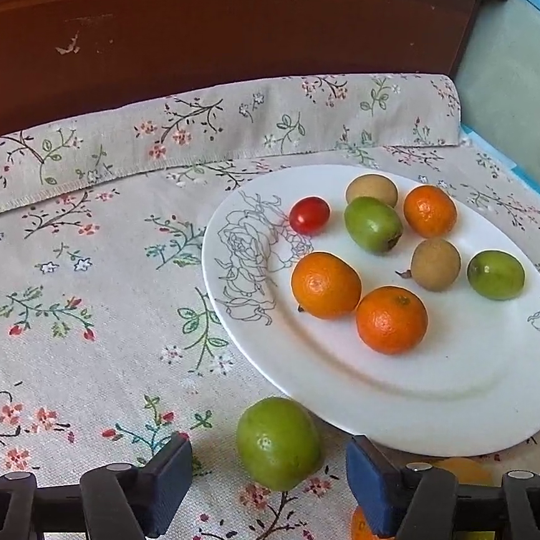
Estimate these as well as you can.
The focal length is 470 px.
- Does a 1 cm opening suffice to grasp the green fruit near [277, 433] across its width? Return a boolean.
- False
- Depth reading at the red tomato near [308, 217]?
- I'd estimate 23.9 cm.
- Along the viewing direction, how far away is the white plate near [488, 371]?
- Approximately 20.8 cm.
- What's the depth of the green fruit near [277, 433] in this frame?
- The depth is 15.2 cm.
